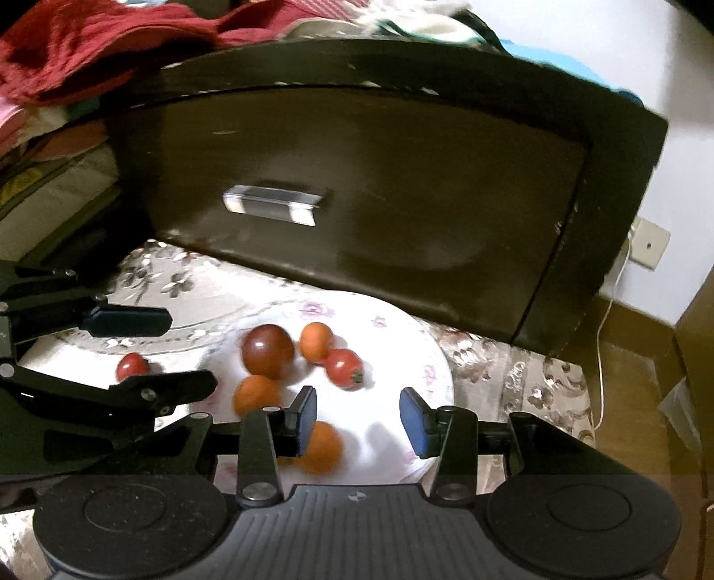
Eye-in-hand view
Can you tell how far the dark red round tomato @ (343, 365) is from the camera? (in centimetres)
23
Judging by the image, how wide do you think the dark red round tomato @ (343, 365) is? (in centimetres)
3
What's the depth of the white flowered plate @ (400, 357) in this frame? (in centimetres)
24
